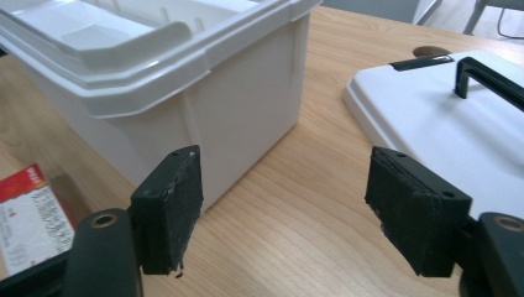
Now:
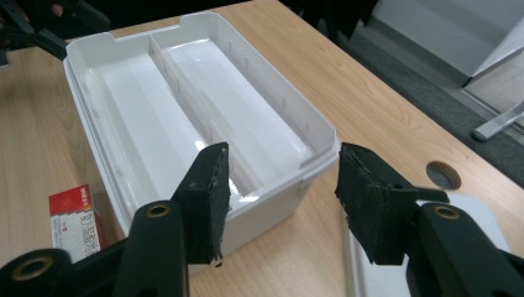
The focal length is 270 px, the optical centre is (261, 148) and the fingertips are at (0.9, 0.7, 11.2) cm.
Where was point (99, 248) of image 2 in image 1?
[65, 218]
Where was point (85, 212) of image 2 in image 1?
[38, 189]
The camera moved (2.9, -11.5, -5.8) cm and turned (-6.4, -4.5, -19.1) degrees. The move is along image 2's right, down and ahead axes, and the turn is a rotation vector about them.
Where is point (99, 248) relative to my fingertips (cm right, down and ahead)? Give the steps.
In image 1: (65, 218)
Lens distortion: small
Without the rotation = (65, 218) rotated by (6.4, 4.5, 19.1) degrees = (91, 124)
Parallax in y = 124 - 248 = -124 px
Pixels from centre = 124 - 148 = -24 px
Depth = (focal length * move down - pixels from centre * move ahead) / parallax = (270 * (-11.5) - (-24) * (-5.8)) / (-124) = (-3105 - 139.2) / (-124) = -3244.2 / (-124) = 26.2 cm
Right of the camera ≈ -16.0 cm
Down from the camera ≈ 9.8 cm
From the fingertips = (right, down, depth) - fingertips = (-16.0, 9.8, 26.2) - (0.9, 0.7, 11.2) = (-16.9, 9.1, 15.0) cm
Between the fingers? no
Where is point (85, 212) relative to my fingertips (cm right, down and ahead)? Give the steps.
In image 1: (38, 189)
Lens distortion: small
Without the rotation = (38, 189) rotated by (6.4, 4.5, 19.1) degrees = (74, 90)
Parallax in y = 90 - 212 = -122 px
Pixels from centre = 90 - 148 = -58 px
Depth = (focal length * move down - pixels from centre * move ahead) / parallax = (270 * (-11.5) - (-58) * (-5.8)) / (-122) = (-3105 - 336.4) / (-122) = -3441.4 / (-122) = 28.2 cm
Right of the camera ≈ -18.6 cm
Down from the camera ≈ 6.8 cm
From the fingertips = (right, down, depth) - fingertips = (-18.6, 6.8, 28.2) - (0.9, 0.7, 11.2) = (-19.5, 6.1, 17.0) cm
Between the fingers? no
